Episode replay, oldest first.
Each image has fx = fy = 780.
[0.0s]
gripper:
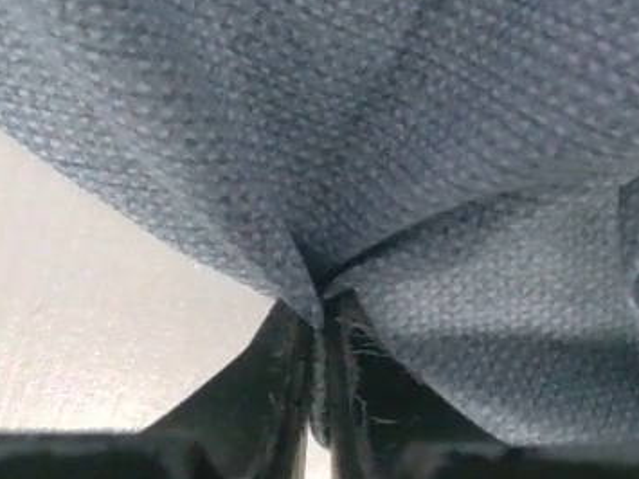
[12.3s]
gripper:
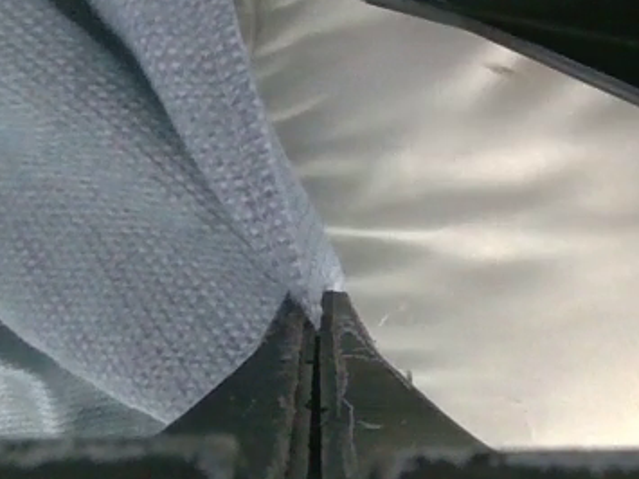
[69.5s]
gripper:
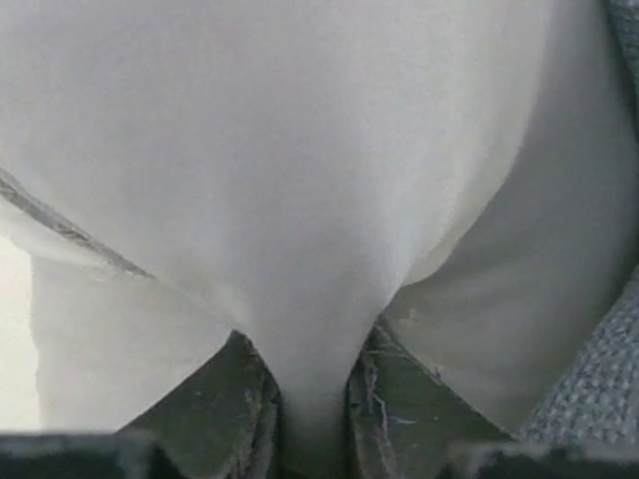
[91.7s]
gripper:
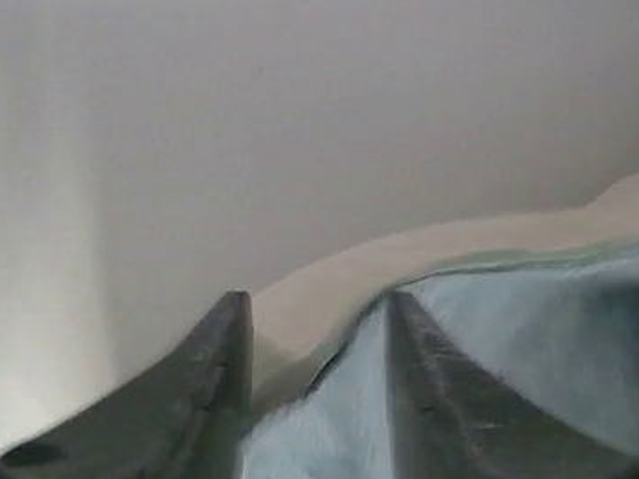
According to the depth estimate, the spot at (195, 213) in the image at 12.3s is 6.8 inches from the camera.
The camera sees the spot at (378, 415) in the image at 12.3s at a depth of 3.4 inches.
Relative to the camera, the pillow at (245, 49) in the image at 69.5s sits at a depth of 4.7 inches.
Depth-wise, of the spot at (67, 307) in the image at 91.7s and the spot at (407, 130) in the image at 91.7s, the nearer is the spot at (67, 307) in the image at 91.7s.
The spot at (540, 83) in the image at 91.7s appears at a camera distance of 15.6 inches.
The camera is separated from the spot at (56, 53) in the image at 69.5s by 5.0 inches.
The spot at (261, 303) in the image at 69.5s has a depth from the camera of 4.7 inches.
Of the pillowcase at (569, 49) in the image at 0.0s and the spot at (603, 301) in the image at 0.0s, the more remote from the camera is the spot at (603, 301) in the image at 0.0s.
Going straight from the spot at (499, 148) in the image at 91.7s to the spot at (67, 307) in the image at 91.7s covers 8.6 inches.
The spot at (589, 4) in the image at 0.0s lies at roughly 4.4 inches from the camera.
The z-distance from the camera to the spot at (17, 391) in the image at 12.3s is 10.1 inches.
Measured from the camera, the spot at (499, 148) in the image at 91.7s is 15.2 inches away.
